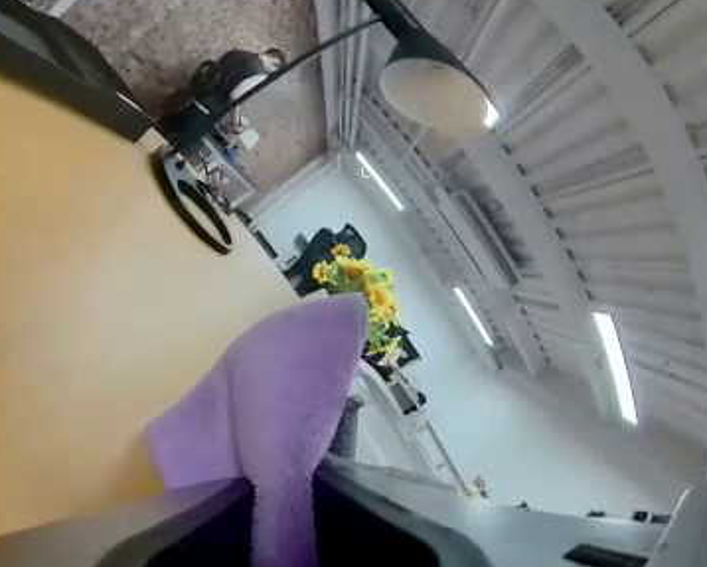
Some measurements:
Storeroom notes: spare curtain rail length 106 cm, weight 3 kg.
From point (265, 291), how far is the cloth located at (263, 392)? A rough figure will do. 396 mm
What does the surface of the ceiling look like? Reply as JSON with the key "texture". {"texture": "ridged, corrugated panels with curved beams"}
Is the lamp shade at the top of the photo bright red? No, it's pale inside and dark outside.
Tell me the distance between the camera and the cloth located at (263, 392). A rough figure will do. 96 mm
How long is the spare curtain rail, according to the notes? The spare curtain rail is 106 cm long.
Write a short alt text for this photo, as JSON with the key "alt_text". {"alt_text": "A gripper holding a purple cloth beside a tan surface, with yellow flowers and a room with a curved ceiling behind"}
